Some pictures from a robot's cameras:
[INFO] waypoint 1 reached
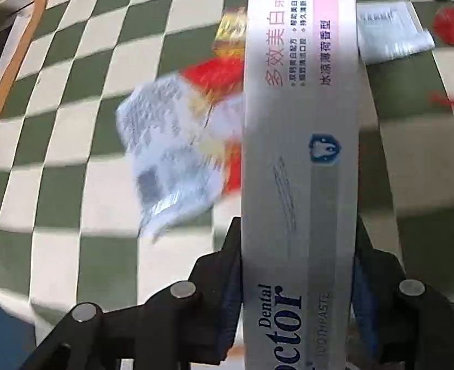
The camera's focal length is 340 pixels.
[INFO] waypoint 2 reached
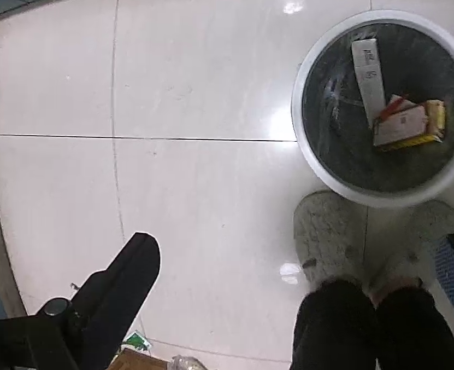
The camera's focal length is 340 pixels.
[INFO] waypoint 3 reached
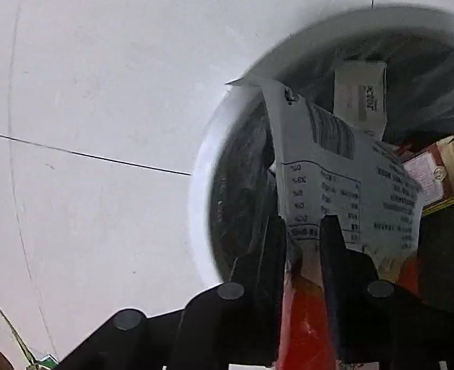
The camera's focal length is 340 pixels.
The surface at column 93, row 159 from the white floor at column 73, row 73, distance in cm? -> About 13.2 cm.
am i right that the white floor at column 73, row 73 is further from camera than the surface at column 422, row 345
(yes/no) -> Yes.
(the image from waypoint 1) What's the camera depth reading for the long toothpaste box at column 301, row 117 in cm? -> About 9.3 cm.
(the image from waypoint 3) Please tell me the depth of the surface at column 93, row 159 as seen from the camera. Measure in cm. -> About 47.8 cm.
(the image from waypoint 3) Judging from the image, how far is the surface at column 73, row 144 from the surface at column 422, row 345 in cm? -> About 51.7 cm.
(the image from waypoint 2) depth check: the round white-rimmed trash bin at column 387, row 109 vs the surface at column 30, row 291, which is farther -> The surface at column 30, row 291.
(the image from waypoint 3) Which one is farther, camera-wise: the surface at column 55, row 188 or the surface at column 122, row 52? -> The surface at column 55, row 188.
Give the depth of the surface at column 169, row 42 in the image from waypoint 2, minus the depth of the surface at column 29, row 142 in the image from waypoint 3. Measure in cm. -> 17.3 cm.
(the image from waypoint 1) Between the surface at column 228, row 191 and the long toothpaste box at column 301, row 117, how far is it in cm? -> About 19.6 cm.
